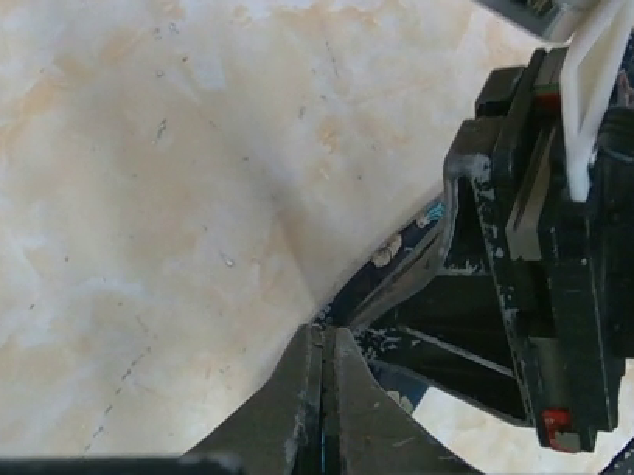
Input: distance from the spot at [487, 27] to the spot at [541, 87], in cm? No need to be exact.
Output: That's roughly 19 cm.
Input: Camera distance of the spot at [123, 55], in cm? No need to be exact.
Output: Approximately 24 cm.
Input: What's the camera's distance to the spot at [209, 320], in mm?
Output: Roughly 237 mm from the viewpoint.
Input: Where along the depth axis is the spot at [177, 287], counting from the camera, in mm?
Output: 233 mm or so.
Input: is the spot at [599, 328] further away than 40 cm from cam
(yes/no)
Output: no
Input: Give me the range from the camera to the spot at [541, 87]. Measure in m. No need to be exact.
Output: About 0.17 m from the camera.
